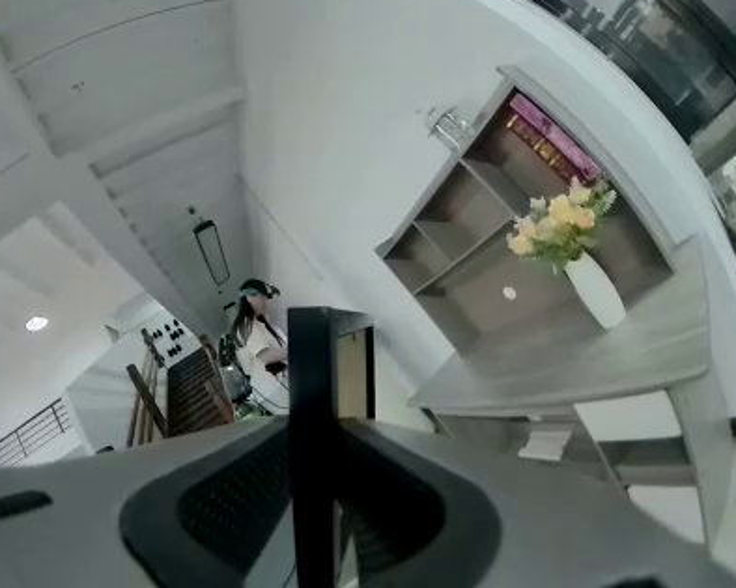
Measured from the camera, the spot at (116, 396) is 2908 mm away.
Seen from the camera, the spot at (490, 348) lies at a depth of 1039 mm.
Of the spot at (510, 338) and the spot at (458, 73), the more remote from the camera is the spot at (510, 338).
The spot at (96, 68) sits 767 mm from the camera.
In camera coordinates, the spot at (479, 284) has a depth of 1110 mm.
In this image, the depth of the spot at (137, 271) is roughly 2029 mm.
Measured point to point, the spot at (479, 284) and the spot at (96, 68) are 2124 mm apart.
